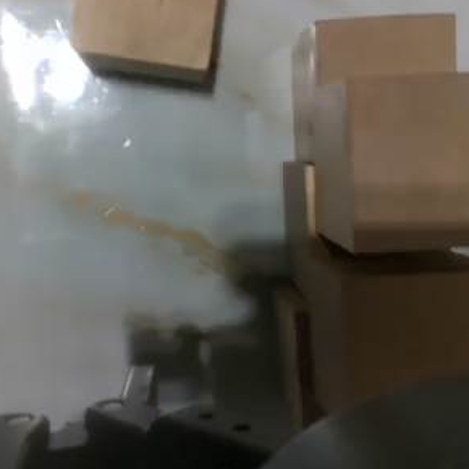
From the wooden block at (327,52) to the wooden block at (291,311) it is 0.11 m.
